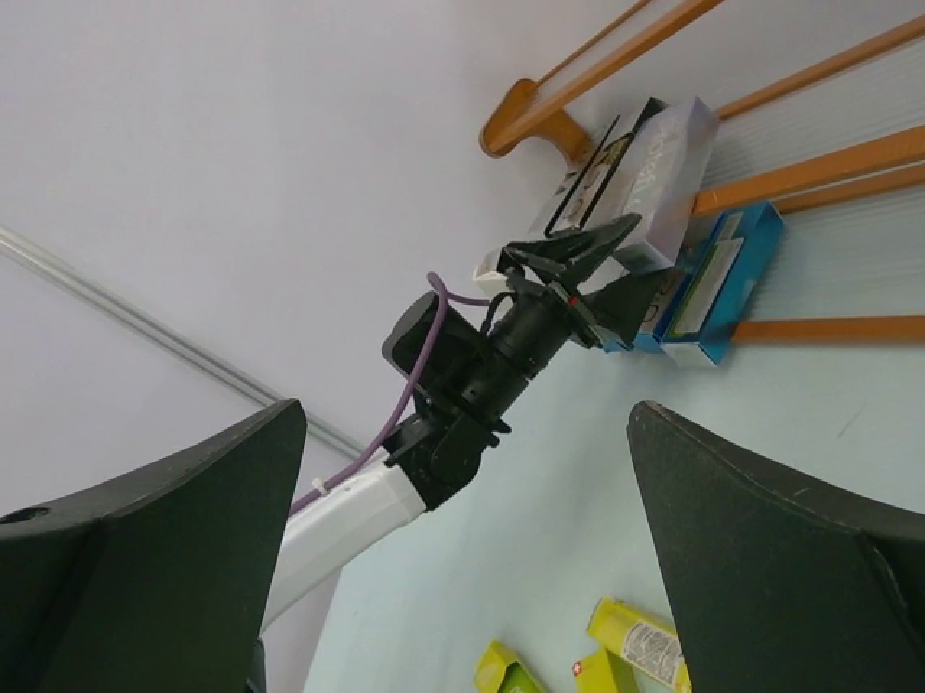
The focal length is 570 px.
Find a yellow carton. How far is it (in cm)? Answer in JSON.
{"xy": [601, 672], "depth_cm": 43.8}
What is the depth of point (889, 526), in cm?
6.8
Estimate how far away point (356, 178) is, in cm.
77.3
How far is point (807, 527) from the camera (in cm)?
7.1
